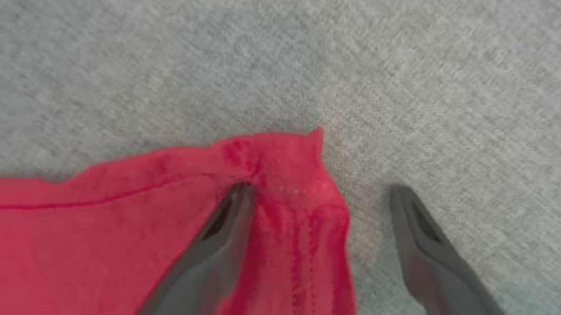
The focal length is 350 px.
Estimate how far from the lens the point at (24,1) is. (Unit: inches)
3.4 inches.
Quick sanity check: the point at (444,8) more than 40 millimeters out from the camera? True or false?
True.
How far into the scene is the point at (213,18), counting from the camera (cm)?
8.6 centimeters.
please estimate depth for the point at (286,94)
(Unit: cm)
8.9 centimeters.
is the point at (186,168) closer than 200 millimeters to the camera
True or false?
True.
